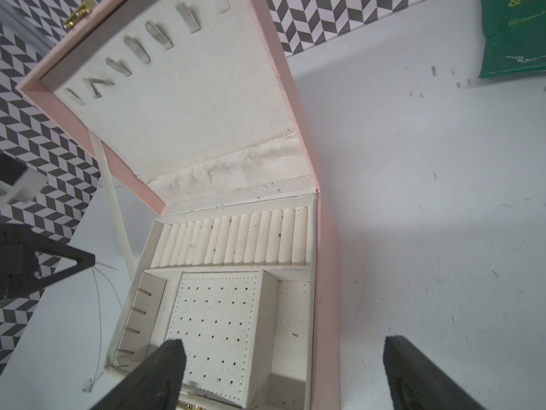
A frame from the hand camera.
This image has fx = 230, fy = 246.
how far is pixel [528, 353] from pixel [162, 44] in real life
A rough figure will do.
approx. 35 centimeters
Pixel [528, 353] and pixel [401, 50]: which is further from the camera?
pixel [401, 50]
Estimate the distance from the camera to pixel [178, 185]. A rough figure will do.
approx. 28 centimeters
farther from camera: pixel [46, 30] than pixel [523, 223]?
yes
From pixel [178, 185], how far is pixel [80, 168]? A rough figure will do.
approx. 56 centimeters
